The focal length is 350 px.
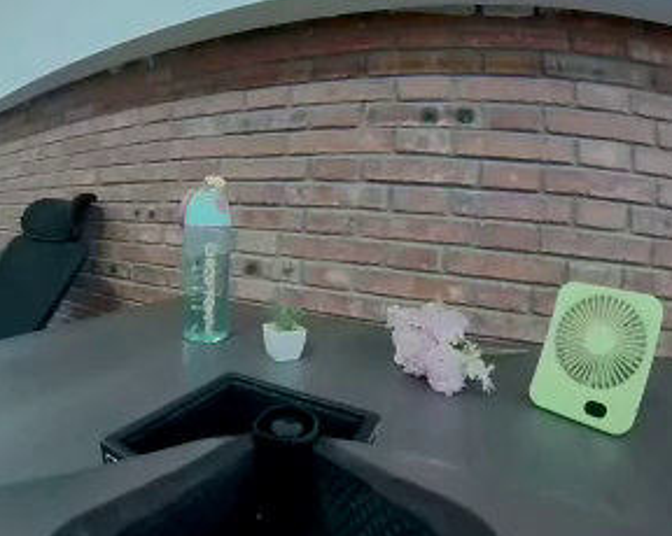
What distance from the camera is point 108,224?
0.98 meters

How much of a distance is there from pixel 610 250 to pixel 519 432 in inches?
18.63

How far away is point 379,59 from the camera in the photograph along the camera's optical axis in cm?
71.0

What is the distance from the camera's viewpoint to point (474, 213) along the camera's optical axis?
688 mm

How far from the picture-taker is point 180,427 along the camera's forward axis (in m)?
0.14

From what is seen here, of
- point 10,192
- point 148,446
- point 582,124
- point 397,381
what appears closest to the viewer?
point 148,446

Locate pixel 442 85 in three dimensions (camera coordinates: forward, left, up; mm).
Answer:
(681, -226, 377)

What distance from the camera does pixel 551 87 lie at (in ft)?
2.03

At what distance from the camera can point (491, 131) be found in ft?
2.18

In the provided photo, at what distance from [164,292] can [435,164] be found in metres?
0.78

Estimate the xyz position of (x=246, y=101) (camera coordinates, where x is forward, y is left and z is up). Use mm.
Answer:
(809, 216, 417)

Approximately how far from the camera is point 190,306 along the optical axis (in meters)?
0.55

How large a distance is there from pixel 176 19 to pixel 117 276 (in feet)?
2.49

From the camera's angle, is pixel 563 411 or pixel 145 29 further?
pixel 145 29

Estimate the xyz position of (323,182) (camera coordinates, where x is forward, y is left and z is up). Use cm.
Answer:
(77.1, 2.7, 18.9)

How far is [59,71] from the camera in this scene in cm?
84.8

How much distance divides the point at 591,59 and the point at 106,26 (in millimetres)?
1210

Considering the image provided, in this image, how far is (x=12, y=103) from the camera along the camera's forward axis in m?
1.03

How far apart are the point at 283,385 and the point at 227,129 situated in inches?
26.40

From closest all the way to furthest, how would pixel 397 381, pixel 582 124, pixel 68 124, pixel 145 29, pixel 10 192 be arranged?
pixel 397 381 → pixel 582 124 → pixel 145 29 → pixel 68 124 → pixel 10 192

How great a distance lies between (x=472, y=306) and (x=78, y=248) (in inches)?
38.59

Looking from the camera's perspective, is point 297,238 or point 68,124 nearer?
point 297,238
